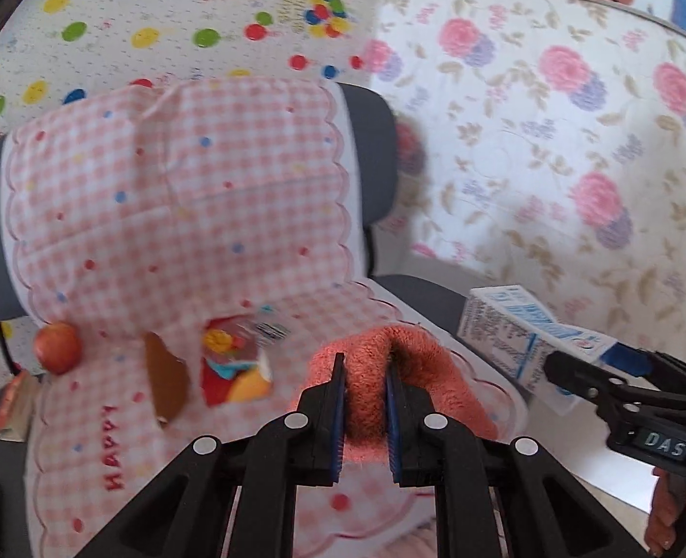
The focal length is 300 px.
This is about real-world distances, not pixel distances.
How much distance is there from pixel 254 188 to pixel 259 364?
24.4 cm

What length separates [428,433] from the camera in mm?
67

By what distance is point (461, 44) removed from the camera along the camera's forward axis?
0.484 metres

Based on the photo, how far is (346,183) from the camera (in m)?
0.478

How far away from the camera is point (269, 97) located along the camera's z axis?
1.263 feet

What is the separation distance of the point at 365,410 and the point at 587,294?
0.613m

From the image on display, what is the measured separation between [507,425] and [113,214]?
1.715ft

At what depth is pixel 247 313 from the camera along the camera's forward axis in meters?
0.408

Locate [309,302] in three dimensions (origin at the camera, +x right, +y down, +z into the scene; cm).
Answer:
(-5.3, 3.7, 46.0)

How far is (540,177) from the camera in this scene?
1.572ft

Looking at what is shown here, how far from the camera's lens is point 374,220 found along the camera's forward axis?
0.534 meters

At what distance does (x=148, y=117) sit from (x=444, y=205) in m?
0.632

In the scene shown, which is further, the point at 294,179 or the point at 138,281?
the point at 294,179

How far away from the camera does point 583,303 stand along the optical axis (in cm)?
46.9

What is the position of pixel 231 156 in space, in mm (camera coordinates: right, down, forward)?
(-157, -169, 370)

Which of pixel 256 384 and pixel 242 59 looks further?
pixel 242 59

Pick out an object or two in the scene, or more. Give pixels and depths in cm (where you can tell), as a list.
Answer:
- fuzzy orange sock (408, 361): 11.6 cm
- apple (57, 348)
- snack wrapper (235, 370): 29.2 cm

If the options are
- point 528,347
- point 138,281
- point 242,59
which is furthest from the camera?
point 242,59
